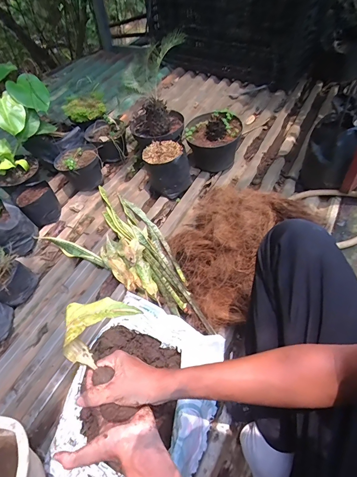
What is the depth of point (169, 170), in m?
1.029
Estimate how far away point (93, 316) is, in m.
0.375
